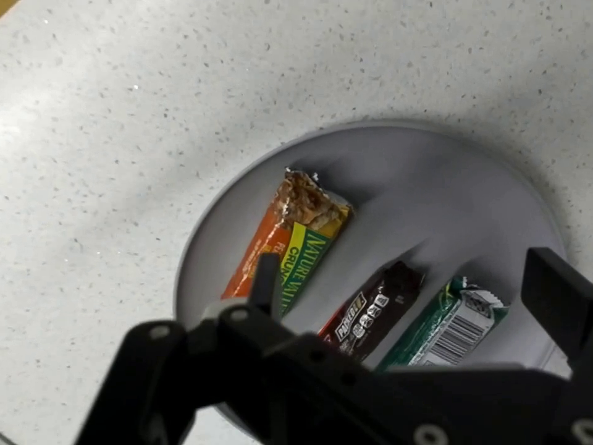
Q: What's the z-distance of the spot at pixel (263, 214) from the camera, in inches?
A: 11.4in
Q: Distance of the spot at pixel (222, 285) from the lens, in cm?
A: 30.7cm
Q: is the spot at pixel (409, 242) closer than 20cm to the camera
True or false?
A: false
